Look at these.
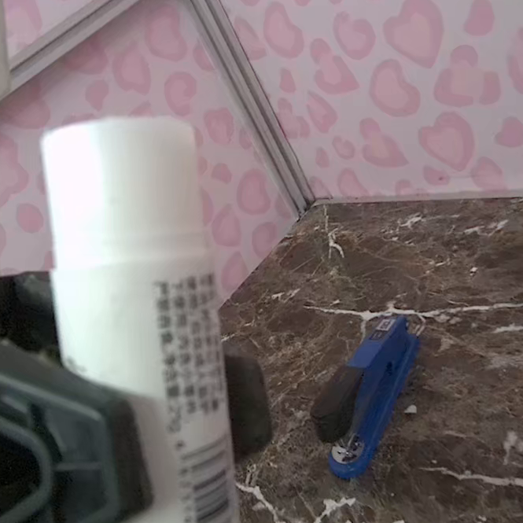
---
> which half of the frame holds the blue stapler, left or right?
Right.
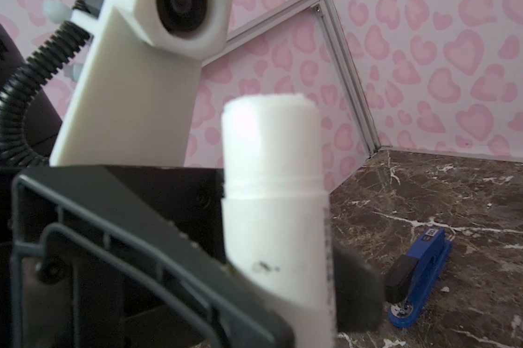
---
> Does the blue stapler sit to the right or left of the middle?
Right.
